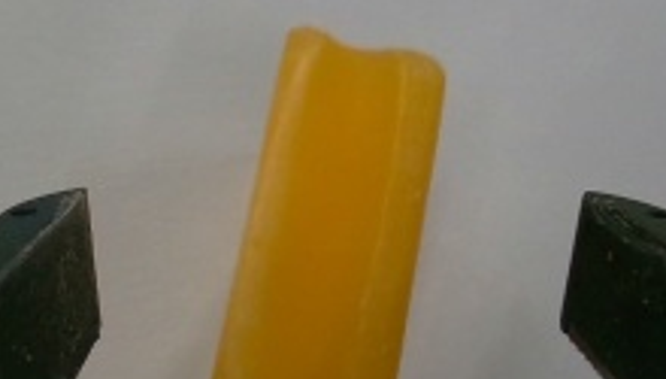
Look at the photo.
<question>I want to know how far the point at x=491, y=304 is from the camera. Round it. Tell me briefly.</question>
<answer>It's about 7 inches away.</answer>
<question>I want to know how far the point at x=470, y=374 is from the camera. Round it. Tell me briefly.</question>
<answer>It's about 7 inches away.</answer>
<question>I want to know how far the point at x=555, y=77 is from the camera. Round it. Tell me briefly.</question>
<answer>It's about 8 inches away.</answer>
